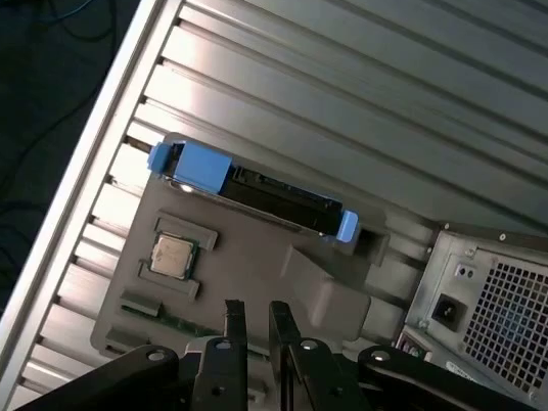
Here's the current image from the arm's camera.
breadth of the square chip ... 3.6 cm
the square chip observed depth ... 35.5 cm
